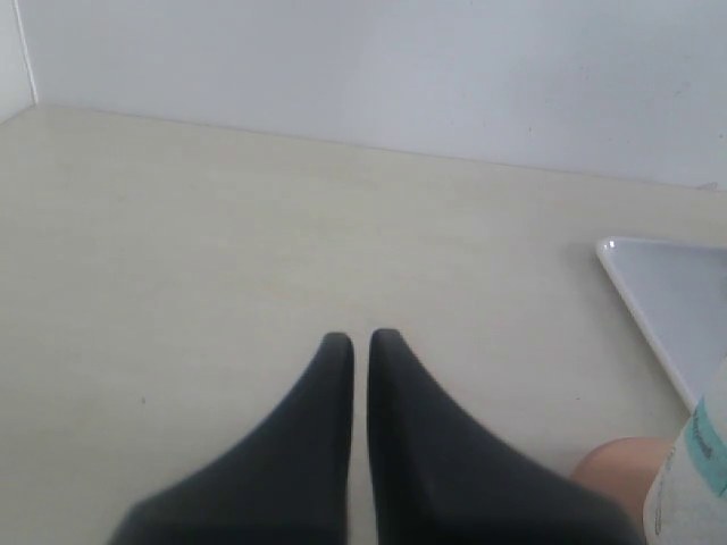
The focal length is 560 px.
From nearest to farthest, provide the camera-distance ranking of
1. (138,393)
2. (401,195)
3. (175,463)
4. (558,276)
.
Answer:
(175,463) → (138,393) → (558,276) → (401,195)

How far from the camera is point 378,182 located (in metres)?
0.614

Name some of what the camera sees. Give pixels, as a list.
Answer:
- white side wall (14, 58)

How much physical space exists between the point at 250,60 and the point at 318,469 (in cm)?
64.2

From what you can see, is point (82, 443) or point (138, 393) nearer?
point (82, 443)

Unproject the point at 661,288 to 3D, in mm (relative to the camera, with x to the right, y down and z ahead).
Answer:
(256, 36, 482)

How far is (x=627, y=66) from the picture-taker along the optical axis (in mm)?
604

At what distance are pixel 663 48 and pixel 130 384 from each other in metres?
0.595

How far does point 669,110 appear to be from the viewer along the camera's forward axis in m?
0.625

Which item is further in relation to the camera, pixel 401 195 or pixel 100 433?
pixel 401 195

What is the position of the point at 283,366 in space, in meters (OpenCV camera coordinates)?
(-0.052, 0.079, 0.370)

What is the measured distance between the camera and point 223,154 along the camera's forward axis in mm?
636

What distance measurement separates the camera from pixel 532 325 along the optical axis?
1.408 feet

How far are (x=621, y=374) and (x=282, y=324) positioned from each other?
0.242 metres

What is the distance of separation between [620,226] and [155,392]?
18.43 inches

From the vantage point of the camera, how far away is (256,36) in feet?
2.069

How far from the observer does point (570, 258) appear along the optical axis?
516 mm

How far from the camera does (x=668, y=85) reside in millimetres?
610
